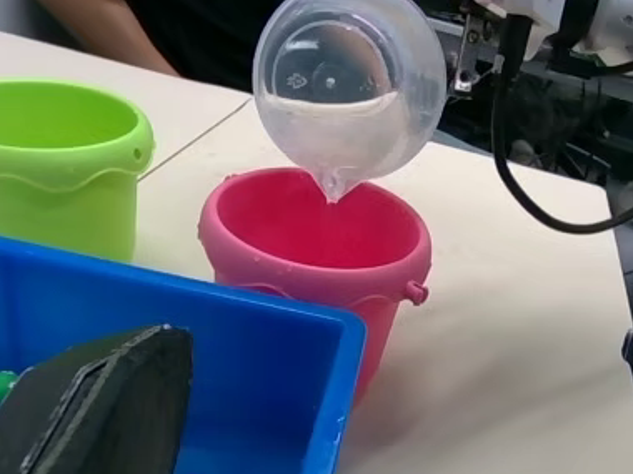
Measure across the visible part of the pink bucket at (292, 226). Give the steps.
Physical span ≈ 10.8 cm
Edges: (234, 177), (396, 313)
Apparent span = sqrt((396 - 234)^2 + (313 - 177)^2) = 212 px
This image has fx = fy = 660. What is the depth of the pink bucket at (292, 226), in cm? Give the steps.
Depth = focal length * physical span / apparent span = 660 * 10.8 / 212 = 33.6 cm
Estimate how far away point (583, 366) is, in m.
0.414
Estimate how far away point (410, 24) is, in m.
0.288
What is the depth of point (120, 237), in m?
0.377
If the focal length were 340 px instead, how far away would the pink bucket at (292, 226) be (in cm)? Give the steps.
Depth = focal length * physical span / apparent span = 340 * 10.8 / 212 = 17.3 cm
